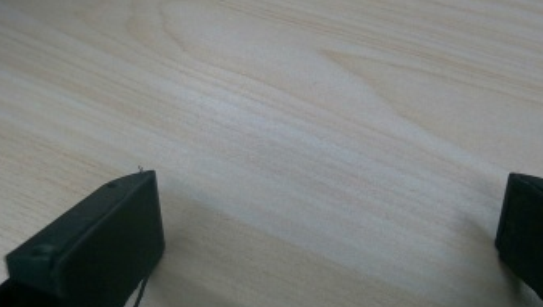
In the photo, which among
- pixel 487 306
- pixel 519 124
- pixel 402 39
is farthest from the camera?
pixel 402 39

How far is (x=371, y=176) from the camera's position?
4.11 inches

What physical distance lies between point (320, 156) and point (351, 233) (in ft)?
0.085

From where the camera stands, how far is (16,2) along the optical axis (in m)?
0.154

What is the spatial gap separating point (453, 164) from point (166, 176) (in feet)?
0.291

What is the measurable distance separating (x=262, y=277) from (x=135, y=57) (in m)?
0.094

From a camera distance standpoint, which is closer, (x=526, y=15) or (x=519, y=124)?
(x=519, y=124)

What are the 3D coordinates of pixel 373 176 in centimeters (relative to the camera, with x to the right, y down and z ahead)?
(3.1, 0.7, 10.4)

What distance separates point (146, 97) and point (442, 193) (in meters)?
0.102

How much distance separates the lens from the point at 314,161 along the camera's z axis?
108 mm

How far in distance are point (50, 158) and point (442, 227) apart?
0.122 meters

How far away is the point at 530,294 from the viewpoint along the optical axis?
0.085 meters

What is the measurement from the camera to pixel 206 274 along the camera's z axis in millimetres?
94

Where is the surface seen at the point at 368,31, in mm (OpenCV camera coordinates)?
(38, -47, 133)

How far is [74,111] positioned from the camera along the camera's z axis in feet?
0.407

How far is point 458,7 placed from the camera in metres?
0.137

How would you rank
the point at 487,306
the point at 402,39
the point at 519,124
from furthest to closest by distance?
the point at 402,39 → the point at 519,124 → the point at 487,306

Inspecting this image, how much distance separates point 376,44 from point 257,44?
0.147ft

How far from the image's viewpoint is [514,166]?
0.336 ft

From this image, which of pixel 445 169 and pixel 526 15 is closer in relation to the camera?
pixel 445 169

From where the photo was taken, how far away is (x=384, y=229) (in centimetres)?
9.6

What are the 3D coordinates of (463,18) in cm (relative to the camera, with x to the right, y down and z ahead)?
(7.6, -5.4, 13.4)
